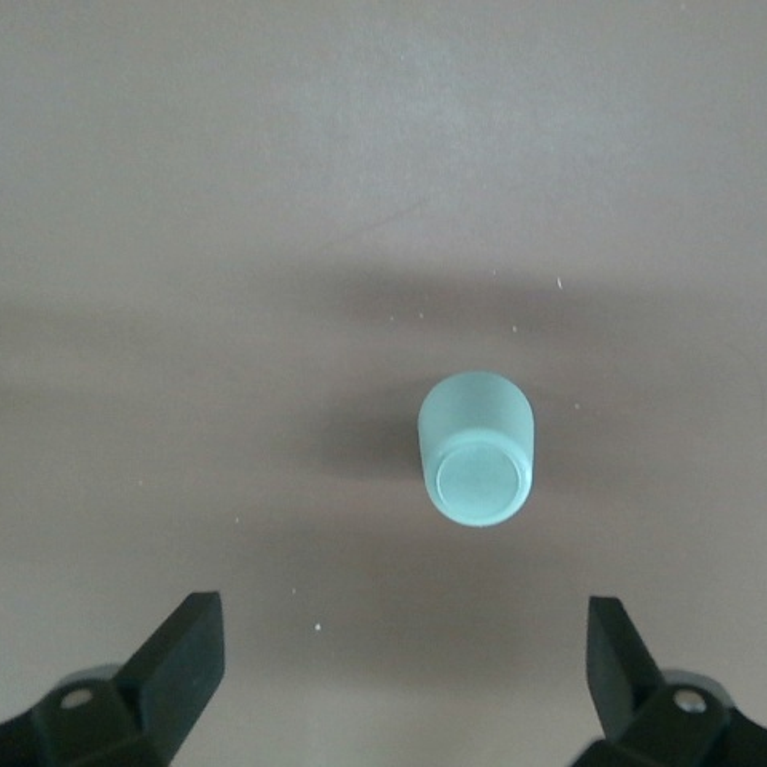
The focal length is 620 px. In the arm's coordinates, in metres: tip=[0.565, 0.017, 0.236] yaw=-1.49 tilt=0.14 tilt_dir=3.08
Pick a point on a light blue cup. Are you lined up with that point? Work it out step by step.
Light blue cup: pixel (475, 422)
Going straight down, the gripper lands at: (438, 388)
Offset right in the picture ≈ 0.022 m
Offset up in the picture ≈ -0.004 m
Picture right, in the arm's axes = (cos(yaw), sin(yaw)) = (cos(-1.49), sin(-1.49)) = (0.081, -0.997)
Picture up, in the arm's axes = (-sin(yaw), cos(yaw)) = (0.997, 0.081)
Move = offset right × picture right + offset up × picture up = 0.022 × (0.081, -0.997) + (-0.004) × (0.997, 0.081) = (-0.002, -0.022) m
Goal = tip + move = (0.565, 0.017) + (-0.002, -0.022) = (0.563, -0.005) m
Length of the move = √((-0.002)² + (-0.022)²) = 0.022 m
Lined up (within 0.02 m)? 0.022 ≥ 0.02, so no
